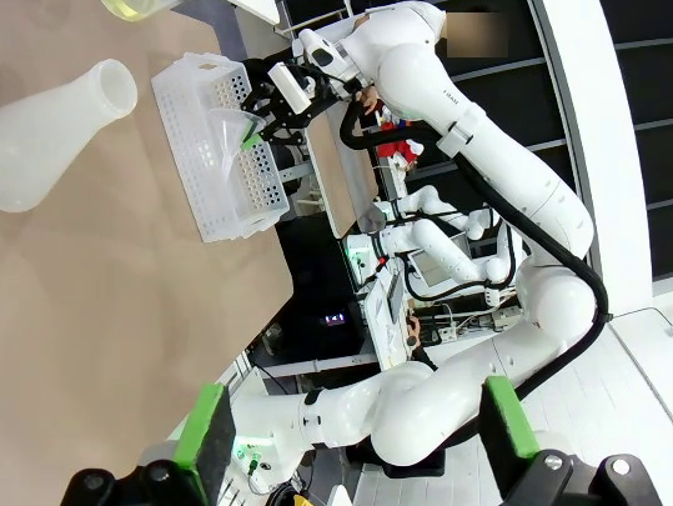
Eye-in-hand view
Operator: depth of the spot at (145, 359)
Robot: about 19 in
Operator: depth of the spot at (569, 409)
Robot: about 123 in
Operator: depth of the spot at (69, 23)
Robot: about 17 in
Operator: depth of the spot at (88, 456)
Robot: about 14 in
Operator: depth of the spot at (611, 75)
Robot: about 137 in
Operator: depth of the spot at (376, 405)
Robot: about 30 in
